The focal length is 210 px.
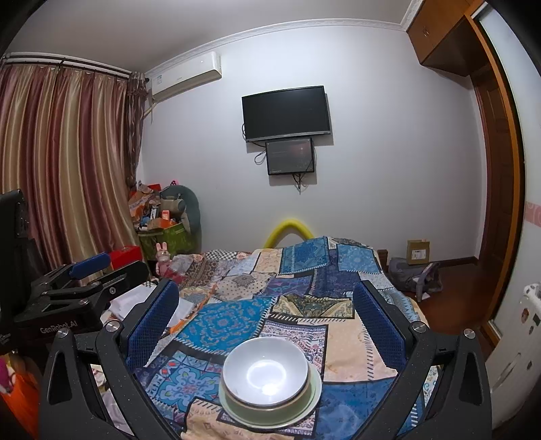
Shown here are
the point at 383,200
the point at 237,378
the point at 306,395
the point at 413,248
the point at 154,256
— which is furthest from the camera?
the point at 154,256

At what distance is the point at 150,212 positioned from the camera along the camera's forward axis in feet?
6.00

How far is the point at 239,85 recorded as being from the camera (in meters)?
1.66

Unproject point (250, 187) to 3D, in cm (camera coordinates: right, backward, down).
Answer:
(-12.7, -187.5, -33.7)

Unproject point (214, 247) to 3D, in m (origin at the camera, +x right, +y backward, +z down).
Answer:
(-0.517, -2.122, 0.237)

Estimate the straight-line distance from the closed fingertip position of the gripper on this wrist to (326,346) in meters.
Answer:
0.41

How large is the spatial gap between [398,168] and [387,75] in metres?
0.89

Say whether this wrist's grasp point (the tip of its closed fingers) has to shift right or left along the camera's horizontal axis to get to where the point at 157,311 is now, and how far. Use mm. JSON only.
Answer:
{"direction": "left", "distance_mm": 57}

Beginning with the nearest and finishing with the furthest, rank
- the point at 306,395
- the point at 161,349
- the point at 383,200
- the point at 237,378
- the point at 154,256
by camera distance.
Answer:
the point at 306,395 < the point at 237,378 < the point at 161,349 < the point at 383,200 < the point at 154,256

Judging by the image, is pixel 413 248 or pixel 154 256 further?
pixel 154 256

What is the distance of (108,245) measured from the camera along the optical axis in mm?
1511

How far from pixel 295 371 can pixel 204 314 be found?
0.38 m

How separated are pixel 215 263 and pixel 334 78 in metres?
1.80

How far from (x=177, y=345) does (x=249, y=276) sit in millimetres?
529

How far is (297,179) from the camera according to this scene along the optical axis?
68.95 inches

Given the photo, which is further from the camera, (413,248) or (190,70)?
(190,70)

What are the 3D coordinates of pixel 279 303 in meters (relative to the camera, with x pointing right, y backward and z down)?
(0.046, -0.589, 0.232)

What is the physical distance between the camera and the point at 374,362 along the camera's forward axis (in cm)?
32.8

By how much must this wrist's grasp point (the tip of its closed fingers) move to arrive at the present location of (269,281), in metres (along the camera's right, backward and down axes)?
(0.020, -0.742, 0.205)

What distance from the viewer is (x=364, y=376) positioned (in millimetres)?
305

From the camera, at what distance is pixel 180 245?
1.83 m

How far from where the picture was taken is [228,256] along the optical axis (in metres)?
1.32

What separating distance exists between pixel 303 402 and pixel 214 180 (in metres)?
1.92

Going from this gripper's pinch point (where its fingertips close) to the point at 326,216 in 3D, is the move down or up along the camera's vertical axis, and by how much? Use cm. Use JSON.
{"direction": "up", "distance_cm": 11.1}

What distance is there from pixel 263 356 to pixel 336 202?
155.9 centimetres

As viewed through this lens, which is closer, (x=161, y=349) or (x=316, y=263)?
(x=161, y=349)

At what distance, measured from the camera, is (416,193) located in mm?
1491
